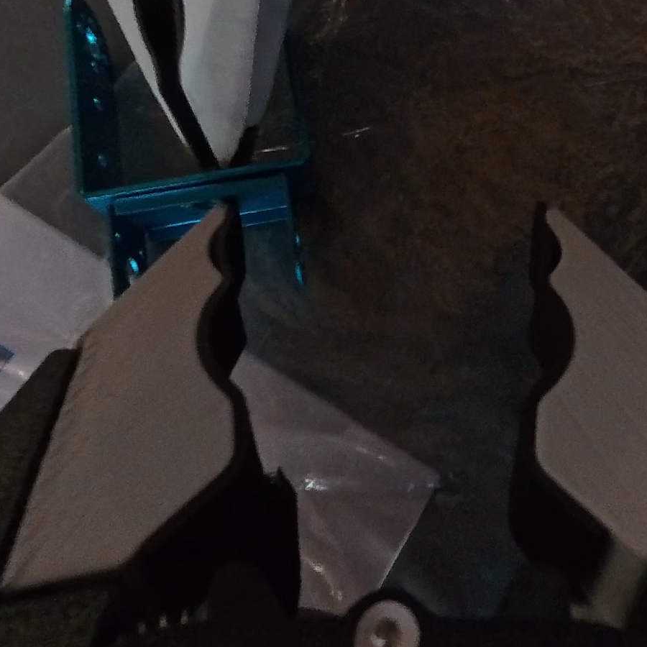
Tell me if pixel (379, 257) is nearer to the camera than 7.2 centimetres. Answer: nope
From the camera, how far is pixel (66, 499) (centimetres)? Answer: ~7.4 centimetres
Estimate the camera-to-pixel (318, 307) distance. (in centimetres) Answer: ~15.9 centimetres
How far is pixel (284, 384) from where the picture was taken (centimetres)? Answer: ~15.7 centimetres
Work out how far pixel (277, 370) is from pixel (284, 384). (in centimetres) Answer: ~0.4 centimetres
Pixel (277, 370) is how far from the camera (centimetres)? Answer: ~15.8 centimetres
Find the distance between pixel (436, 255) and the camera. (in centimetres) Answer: ~15.8 centimetres
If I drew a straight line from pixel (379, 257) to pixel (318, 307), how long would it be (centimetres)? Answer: ~2.2 centimetres
